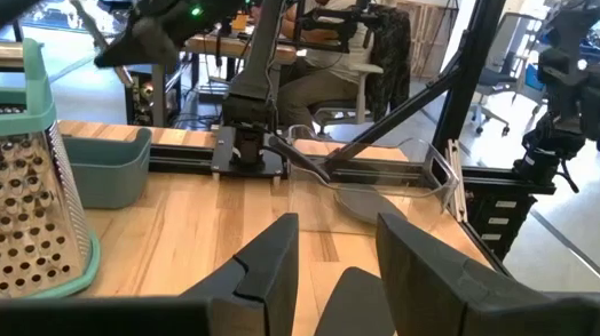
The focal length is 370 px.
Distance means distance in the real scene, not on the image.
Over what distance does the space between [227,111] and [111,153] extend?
0.200 m

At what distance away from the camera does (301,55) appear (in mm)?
1936

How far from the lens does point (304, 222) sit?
1.868ft

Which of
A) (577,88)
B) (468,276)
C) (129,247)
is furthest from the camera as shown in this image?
(577,88)

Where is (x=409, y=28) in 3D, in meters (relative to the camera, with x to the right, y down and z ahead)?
(0.641, -0.822, 2.146)

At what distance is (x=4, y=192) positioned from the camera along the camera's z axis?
324 millimetres

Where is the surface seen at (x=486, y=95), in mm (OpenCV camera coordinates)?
(1783, -697, 3498)

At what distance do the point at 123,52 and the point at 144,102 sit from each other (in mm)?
2098

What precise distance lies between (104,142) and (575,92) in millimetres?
790

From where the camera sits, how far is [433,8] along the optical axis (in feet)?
13.277

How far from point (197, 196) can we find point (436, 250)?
55.8 cm

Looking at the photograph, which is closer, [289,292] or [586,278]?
[289,292]

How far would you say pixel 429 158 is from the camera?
639mm

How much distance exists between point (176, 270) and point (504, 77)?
3.742 meters

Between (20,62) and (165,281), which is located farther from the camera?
(165,281)

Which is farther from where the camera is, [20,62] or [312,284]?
[312,284]

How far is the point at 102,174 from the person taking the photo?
0.499 meters

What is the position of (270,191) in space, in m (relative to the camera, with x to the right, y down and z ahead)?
(-0.050, 0.040, 0.643)

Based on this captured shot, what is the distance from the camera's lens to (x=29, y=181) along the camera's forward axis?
331mm

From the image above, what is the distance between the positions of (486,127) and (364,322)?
3687 millimetres

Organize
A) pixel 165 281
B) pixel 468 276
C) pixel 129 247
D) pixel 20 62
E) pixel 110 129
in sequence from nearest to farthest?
pixel 468 276, pixel 20 62, pixel 165 281, pixel 129 247, pixel 110 129

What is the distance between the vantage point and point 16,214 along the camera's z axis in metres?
0.336

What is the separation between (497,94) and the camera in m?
3.532
